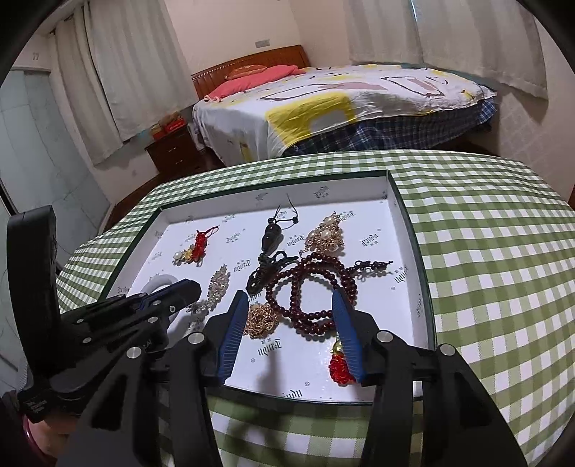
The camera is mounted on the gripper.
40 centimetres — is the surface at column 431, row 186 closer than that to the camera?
yep

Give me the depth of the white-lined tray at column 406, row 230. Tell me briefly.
I'd say 16.0 centimetres.

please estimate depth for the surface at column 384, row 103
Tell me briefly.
Somewhere near 47.4 centimetres.

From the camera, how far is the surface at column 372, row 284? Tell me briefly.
Maybe 16.3 centimetres.

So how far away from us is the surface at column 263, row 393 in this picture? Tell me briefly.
Roughly 12.3 centimetres.

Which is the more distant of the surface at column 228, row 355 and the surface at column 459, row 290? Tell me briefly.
The surface at column 459, row 290, it's more distant.

